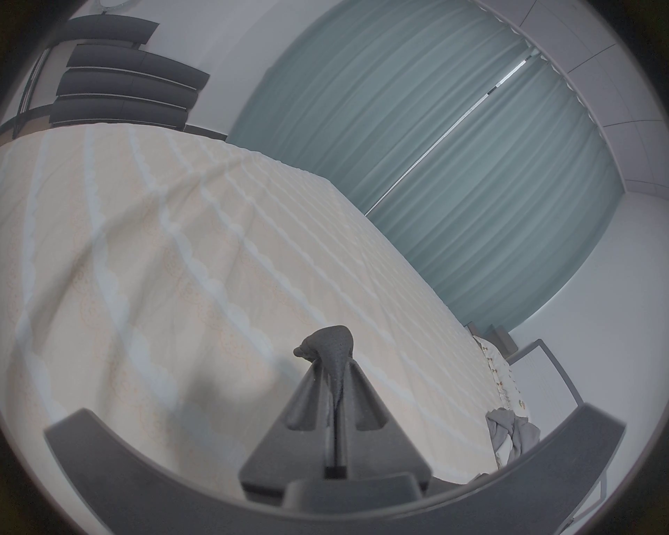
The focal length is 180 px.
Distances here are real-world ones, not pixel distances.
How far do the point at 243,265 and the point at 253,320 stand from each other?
0.063 metres

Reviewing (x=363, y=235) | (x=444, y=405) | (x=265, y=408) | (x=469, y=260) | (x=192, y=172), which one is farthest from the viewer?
(x=469, y=260)

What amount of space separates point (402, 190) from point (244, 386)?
1.344m

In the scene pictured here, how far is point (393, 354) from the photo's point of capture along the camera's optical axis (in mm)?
251

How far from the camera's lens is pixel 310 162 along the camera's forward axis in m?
1.291

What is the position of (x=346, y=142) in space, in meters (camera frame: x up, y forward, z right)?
(0.919, 1.167, 0.094)

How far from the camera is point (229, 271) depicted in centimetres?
15.8

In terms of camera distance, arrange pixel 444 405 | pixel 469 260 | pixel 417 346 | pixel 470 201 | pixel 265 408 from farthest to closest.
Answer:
1. pixel 469 260
2. pixel 470 201
3. pixel 417 346
4. pixel 444 405
5. pixel 265 408

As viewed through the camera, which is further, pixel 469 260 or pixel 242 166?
pixel 469 260

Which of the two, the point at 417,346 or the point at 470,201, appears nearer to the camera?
the point at 417,346

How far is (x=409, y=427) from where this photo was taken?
0.165 meters

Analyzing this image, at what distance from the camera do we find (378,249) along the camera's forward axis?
0.648 meters

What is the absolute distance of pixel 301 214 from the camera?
14.70 inches

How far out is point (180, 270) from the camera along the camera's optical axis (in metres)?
0.120

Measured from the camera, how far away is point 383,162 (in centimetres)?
113.8

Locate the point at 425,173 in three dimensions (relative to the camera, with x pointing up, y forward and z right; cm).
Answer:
(64.6, 107.7, 63.5)

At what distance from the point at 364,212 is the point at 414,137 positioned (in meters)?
0.649

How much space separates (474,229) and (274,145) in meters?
1.733

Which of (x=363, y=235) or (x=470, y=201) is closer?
(x=363, y=235)

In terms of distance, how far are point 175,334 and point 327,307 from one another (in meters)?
0.167

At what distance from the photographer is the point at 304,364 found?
14.7 centimetres

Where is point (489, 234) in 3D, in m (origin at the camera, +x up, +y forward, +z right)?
(0.237, 1.054, 1.143)

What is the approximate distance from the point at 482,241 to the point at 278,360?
1507mm
